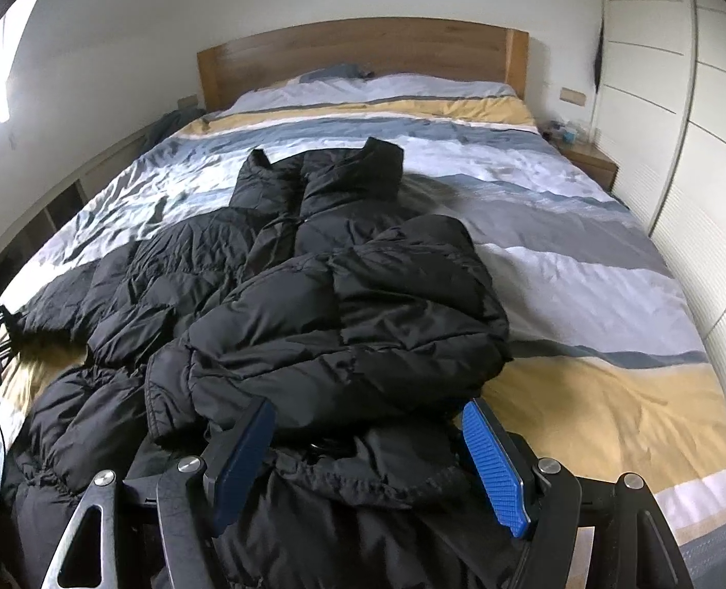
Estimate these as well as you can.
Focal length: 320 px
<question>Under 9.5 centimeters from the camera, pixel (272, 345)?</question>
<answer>nope</answer>
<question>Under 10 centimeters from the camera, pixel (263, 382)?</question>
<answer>nope</answer>
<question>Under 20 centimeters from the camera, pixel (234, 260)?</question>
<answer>nope</answer>
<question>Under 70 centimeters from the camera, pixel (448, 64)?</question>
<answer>nope</answer>
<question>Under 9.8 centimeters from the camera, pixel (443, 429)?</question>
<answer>nope</answer>
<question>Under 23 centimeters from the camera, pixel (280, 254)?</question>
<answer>nope</answer>
